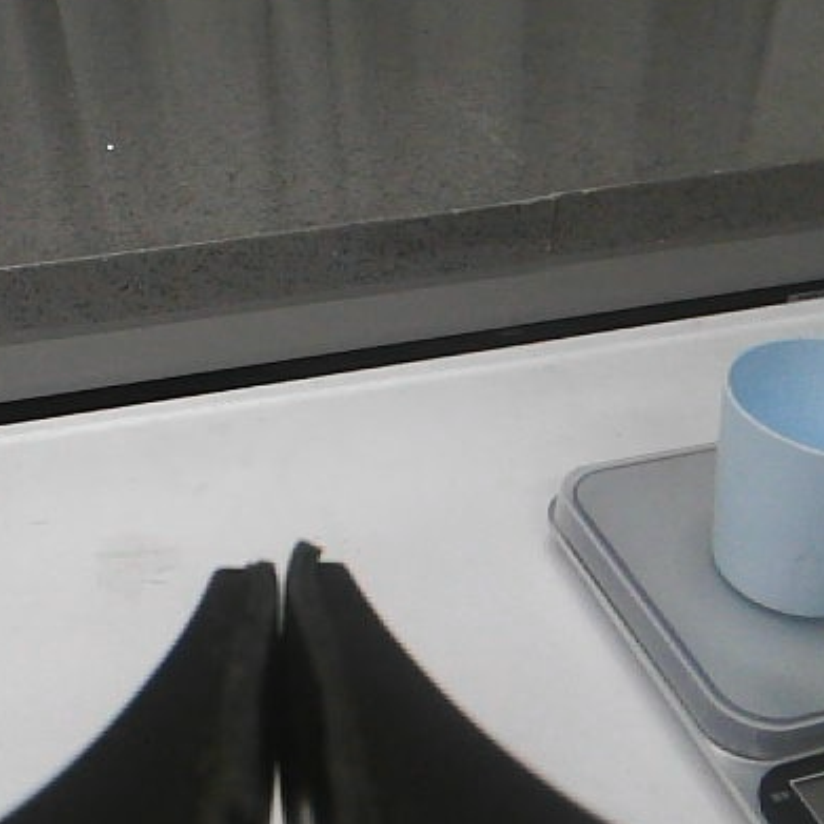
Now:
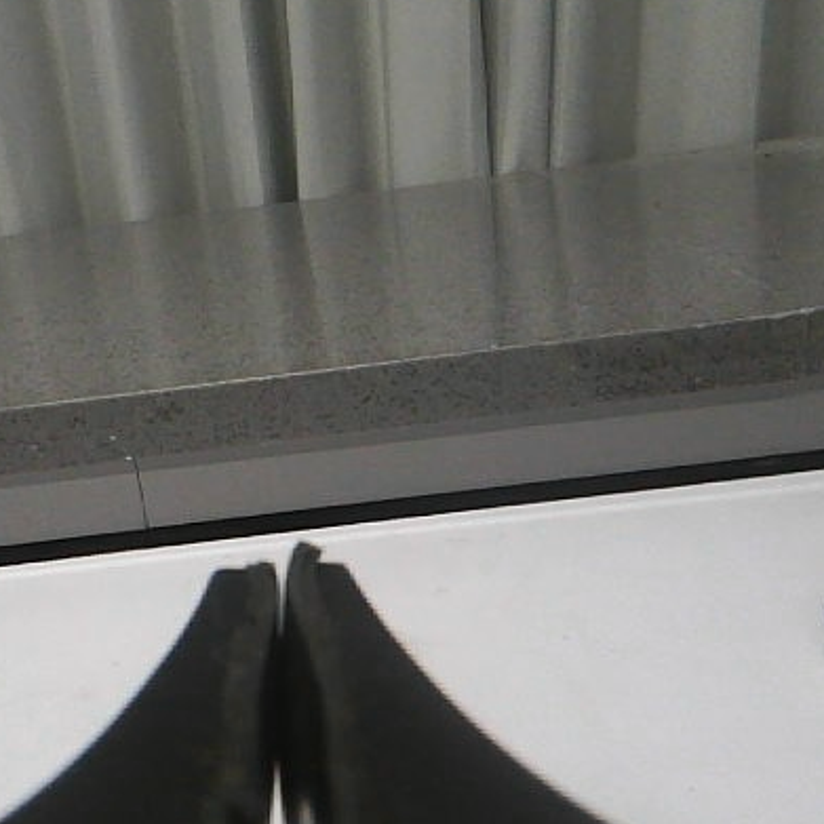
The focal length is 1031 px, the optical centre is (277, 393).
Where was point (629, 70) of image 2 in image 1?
out of view
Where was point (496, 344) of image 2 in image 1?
[258, 228]
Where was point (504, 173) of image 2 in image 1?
out of view
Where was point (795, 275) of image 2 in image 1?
[548, 145]
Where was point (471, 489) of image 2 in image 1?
[233, 368]
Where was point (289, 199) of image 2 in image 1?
out of view
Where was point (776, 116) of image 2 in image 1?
out of view
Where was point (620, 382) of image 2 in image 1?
[378, 266]
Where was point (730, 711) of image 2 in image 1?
[457, 614]
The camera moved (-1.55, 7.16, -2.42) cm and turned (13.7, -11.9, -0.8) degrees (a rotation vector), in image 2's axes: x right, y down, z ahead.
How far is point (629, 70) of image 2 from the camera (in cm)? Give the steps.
Match in image 1: out of view, so can't triangulate
Estimated depth ≈ 112.5 cm
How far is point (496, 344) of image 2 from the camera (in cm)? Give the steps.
Match in image 1: (258, 228)
Lens distortion: small
Without the rotation = (258, 228) rotated by (-13.7, 11.9, 0.8) degrees = (475, 478)
Disparity in y = 478 - 344 = 134 px
Pixels from centre = 478 - 393 = 85 px
Depth = (focal length · move down - pixels from centre · move ahead) / disparity = (1031 · 7.16 - 85 · (-2.42)) / 134 = (7381.96 - (-205.7)) / 134 = 7587.66 / 134 = 56.6 cm
